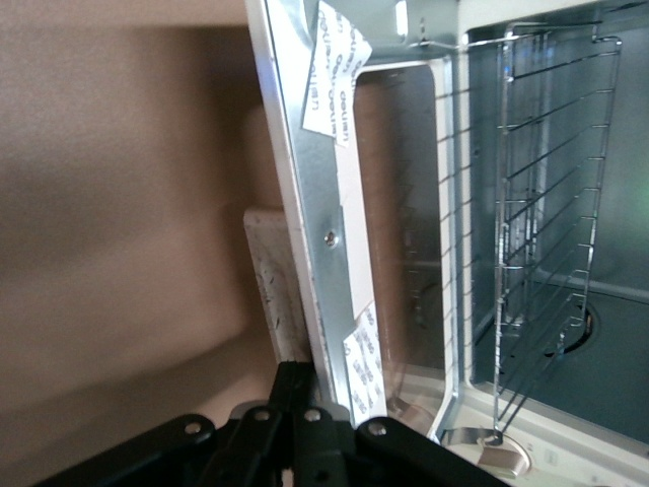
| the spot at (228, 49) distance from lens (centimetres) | 16.3 |
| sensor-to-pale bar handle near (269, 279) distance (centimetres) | 14.8 |
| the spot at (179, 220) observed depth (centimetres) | 15.9 |
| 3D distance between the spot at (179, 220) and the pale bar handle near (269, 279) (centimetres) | 4.6 |
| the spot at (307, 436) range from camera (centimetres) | 9.7 |
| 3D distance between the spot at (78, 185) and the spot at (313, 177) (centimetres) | 8.1 |
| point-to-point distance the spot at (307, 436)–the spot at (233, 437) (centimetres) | 1.8 |
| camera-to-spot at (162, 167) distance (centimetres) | 15.1 |
